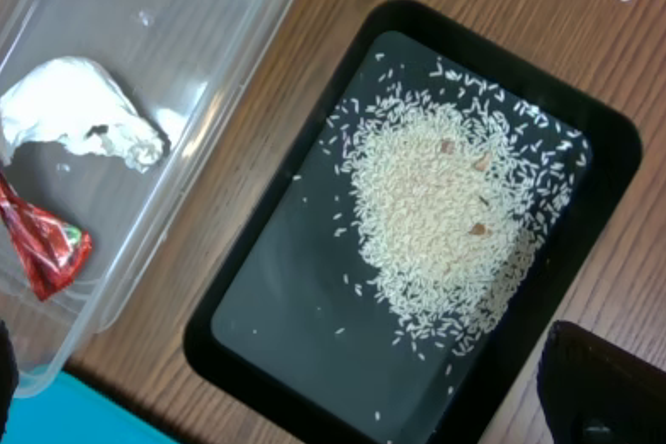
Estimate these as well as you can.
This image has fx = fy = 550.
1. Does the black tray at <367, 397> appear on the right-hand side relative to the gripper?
yes
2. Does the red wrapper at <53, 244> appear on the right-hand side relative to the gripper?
no
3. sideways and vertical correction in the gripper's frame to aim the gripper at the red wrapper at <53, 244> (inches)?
left by 5.9 inches / down by 5.6 inches
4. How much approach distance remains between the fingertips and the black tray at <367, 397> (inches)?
7.8 inches
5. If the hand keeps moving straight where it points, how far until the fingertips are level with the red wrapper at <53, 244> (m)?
0.239 meters
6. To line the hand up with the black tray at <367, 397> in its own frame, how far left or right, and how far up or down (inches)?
right by 2.4 inches / down by 9.3 inches
